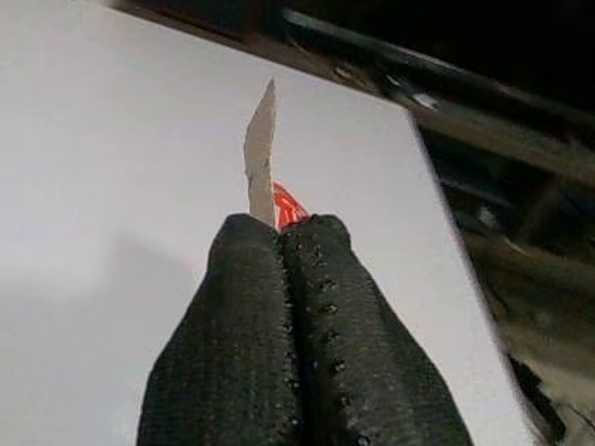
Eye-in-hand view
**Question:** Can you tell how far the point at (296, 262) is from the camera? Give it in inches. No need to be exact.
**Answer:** 3 inches

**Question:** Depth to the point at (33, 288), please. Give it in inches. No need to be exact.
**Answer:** 11 inches

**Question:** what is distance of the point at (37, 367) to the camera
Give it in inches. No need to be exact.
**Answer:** 9 inches

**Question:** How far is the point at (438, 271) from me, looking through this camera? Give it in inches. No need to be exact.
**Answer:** 17 inches

